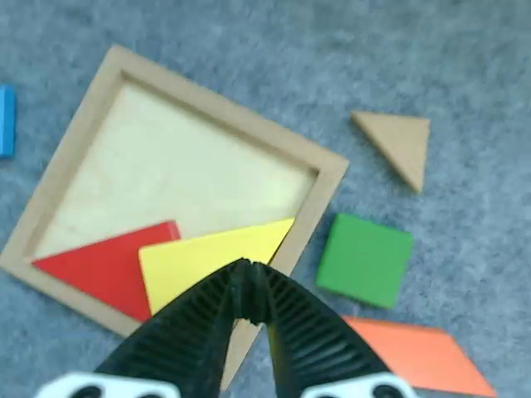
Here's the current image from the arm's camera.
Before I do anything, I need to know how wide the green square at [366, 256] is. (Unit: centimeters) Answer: 3.5 cm
